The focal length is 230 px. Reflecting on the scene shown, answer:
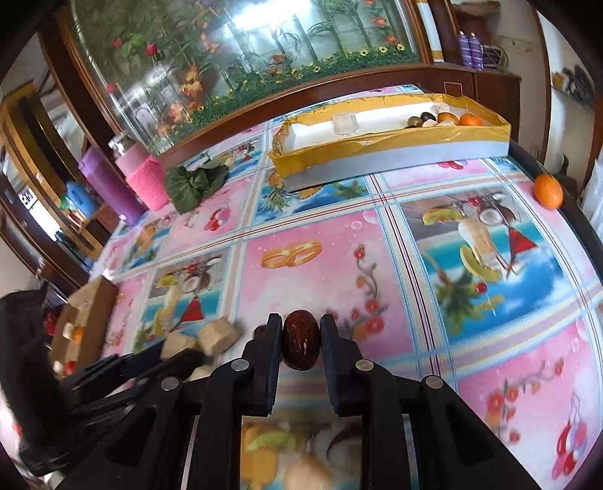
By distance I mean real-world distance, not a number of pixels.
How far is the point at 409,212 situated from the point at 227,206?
0.726 feet

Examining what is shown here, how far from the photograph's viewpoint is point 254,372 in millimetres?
75

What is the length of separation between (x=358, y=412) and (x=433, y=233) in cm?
14.6

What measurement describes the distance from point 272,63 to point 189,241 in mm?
1151

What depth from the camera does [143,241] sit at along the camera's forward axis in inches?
13.92

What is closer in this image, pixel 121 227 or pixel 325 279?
pixel 325 279

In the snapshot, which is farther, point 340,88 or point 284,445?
point 340,88

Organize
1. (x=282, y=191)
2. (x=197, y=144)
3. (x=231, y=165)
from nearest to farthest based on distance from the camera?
(x=282, y=191)
(x=231, y=165)
(x=197, y=144)

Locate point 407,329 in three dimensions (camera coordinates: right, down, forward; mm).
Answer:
(66, 42, 124)

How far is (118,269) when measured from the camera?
1.089ft

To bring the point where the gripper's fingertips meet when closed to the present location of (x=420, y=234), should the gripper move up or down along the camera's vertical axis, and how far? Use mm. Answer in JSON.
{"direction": "up", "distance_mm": 56}

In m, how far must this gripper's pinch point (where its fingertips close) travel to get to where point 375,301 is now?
0.053

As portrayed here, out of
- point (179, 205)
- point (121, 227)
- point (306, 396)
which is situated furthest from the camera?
point (121, 227)

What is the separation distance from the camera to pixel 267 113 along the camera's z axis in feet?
3.280

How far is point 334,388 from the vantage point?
6.9 cm

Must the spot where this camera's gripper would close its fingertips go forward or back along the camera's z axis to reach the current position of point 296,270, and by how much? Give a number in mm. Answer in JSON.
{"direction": "forward", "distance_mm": 54}

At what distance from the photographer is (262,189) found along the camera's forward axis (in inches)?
11.33

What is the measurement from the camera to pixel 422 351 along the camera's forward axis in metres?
0.113

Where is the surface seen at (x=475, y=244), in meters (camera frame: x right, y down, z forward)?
(0.134, -0.012, 0.136)

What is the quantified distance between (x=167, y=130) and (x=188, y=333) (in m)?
1.409

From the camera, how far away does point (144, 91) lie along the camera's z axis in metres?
0.867

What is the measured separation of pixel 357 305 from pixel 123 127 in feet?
5.533

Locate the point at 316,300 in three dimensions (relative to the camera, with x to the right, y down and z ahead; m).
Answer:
(0.013, 0.028, 0.160)

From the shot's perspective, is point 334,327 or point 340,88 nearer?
point 334,327

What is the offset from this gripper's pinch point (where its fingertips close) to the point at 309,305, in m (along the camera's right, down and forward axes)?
(0.007, -0.005, 0.030)

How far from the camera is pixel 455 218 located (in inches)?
6.16

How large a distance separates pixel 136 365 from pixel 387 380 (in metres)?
0.177
